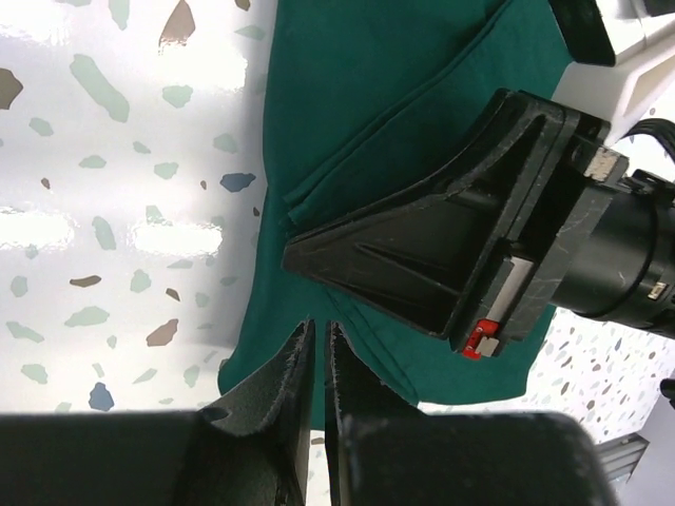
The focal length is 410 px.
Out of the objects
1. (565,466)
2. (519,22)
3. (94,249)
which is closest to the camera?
(565,466)

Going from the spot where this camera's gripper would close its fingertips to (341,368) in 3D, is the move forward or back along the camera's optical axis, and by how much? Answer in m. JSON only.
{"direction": "back", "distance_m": 0.052}

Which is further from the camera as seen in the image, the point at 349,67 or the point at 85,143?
the point at 349,67

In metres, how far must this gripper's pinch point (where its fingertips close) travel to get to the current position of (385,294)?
0.049

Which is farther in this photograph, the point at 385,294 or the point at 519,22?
the point at 519,22

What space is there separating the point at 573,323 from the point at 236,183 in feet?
1.375

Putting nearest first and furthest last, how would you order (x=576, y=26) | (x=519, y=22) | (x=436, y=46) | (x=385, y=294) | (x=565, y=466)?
(x=565, y=466) → (x=576, y=26) → (x=385, y=294) → (x=436, y=46) → (x=519, y=22)

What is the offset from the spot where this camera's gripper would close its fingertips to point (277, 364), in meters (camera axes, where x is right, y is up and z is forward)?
(-0.008, -0.002, -0.048)

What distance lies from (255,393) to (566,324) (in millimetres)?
471

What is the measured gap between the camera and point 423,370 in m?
0.256

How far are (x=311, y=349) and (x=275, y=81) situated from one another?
147mm

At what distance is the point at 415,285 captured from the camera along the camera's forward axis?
0.182 meters

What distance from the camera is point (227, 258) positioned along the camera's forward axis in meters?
0.249

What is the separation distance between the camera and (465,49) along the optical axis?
23.8cm

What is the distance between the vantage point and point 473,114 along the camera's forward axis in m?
0.245

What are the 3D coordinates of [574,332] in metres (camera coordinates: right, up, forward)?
(0.271, -0.090, 0.480)

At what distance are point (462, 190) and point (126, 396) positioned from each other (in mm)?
233

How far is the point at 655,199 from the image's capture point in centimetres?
16.1

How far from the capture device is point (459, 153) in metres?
0.168

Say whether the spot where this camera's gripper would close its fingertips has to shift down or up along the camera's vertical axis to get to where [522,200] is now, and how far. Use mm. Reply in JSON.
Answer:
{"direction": "up", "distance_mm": 44}

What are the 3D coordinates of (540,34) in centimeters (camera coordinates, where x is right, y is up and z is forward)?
(13.4, 15.2, 27.9)

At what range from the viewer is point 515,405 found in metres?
0.478

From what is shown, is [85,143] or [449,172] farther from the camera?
[85,143]

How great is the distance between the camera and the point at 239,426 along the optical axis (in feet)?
0.206

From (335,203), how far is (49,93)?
5.53 inches

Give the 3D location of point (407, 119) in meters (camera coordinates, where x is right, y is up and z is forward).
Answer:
(0.035, 0.076, 0.227)

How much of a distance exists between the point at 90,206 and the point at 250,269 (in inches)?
3.69
